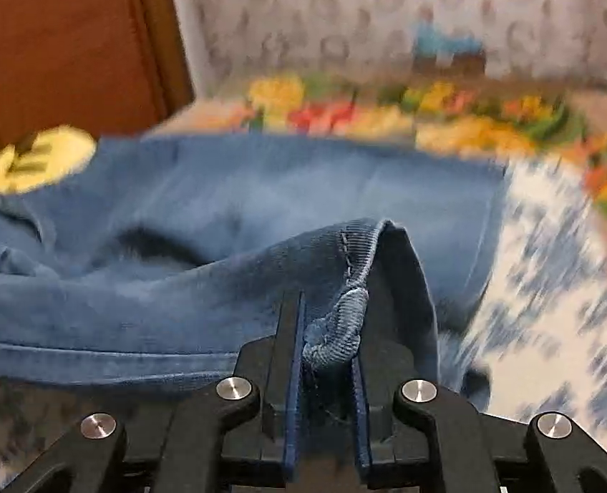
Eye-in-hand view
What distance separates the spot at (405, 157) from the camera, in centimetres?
44.0cm
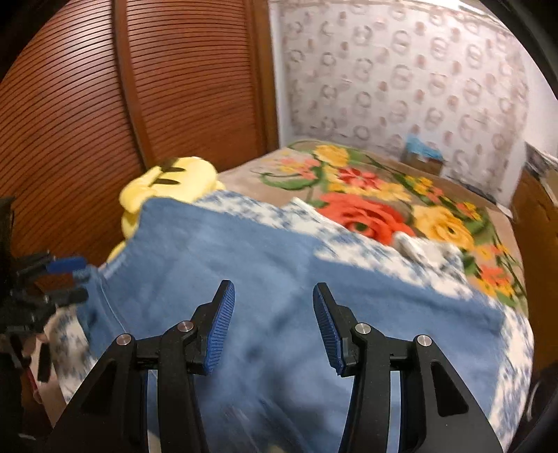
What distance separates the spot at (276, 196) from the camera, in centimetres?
80.8cm
